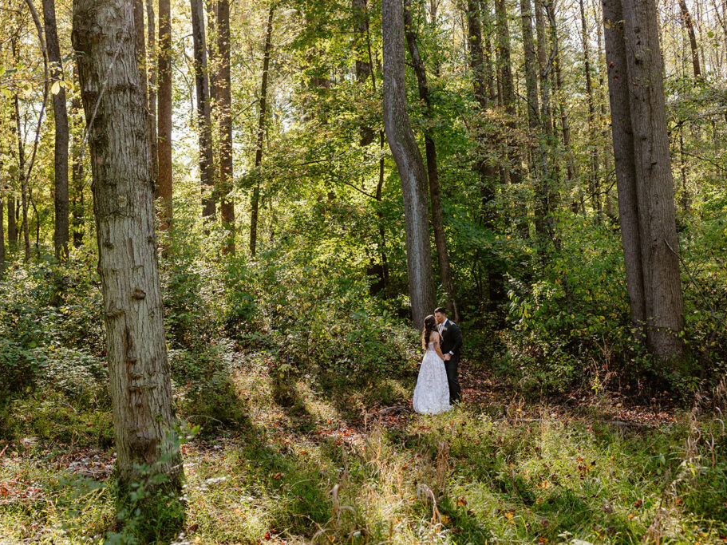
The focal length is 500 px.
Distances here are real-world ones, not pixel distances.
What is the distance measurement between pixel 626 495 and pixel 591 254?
7.46m

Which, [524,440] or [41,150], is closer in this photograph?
[524,440]

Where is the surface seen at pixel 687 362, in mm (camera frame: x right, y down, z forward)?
(5444, 1517, 8495)

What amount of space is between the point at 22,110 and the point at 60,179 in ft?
49.6

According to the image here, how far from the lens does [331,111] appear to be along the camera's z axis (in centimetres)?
1295

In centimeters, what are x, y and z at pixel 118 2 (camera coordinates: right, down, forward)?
(-209, -230, 422)

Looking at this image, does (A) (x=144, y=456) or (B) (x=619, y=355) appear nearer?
(A) (x=144, y=456)

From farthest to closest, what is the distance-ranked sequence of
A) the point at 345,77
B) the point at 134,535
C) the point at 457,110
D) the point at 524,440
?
the point at 345,77, the point at 457,110, the point at 524,440, the point at 134,535

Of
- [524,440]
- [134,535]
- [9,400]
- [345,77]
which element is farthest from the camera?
[345,77]

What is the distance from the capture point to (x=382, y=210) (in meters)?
13.4

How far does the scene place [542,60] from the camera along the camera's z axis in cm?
1728

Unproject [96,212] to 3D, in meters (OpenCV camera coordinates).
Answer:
(-2.31, -0.52, 4.28)

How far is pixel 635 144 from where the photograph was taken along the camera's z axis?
28.6 feet

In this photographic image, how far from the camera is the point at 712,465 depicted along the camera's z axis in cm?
512

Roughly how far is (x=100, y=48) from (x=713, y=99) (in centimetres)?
1053

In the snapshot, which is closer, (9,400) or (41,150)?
(9,400)

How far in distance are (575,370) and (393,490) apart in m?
5.99

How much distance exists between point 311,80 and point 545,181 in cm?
803

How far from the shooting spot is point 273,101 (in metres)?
23.4

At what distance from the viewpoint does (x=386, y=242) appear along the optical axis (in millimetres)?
13594

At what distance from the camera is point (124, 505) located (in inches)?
165

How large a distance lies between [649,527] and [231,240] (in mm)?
12681

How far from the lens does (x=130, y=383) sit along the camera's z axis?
426 cm
